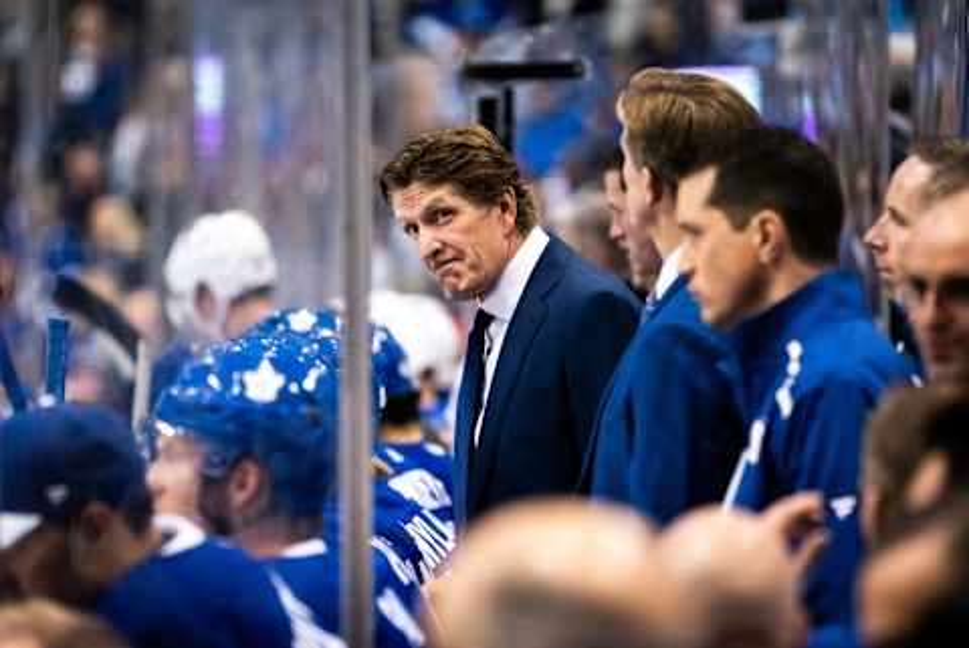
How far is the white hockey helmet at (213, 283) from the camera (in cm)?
870.6
